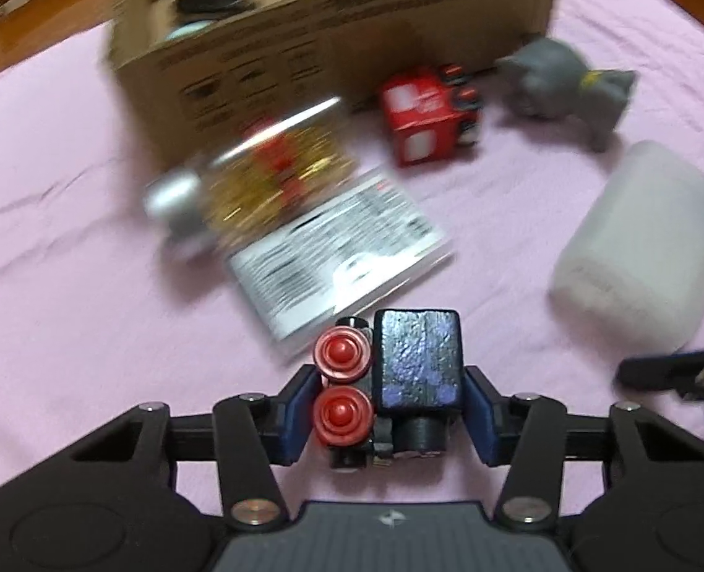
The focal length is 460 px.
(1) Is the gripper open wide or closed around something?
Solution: It is closed around something.
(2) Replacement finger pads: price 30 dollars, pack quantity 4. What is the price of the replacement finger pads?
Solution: The replacement finger pads cost 30 dollars.
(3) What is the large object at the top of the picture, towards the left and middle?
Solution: It is a brown cardboard box.
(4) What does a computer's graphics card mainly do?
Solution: It processes and produces the images shown on the screen.
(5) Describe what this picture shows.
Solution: A black gripper is around a small dark toy with red round parts, above a pink cloth with several small items and a cardboard box on it.
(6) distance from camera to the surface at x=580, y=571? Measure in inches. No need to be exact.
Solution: roughly 2 in
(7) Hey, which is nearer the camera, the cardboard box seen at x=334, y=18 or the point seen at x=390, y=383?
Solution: the point seen at x=390, y=383
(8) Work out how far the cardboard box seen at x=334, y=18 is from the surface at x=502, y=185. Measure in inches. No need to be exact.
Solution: roughly 4 in
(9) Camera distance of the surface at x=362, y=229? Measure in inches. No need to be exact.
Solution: roughly 8 in
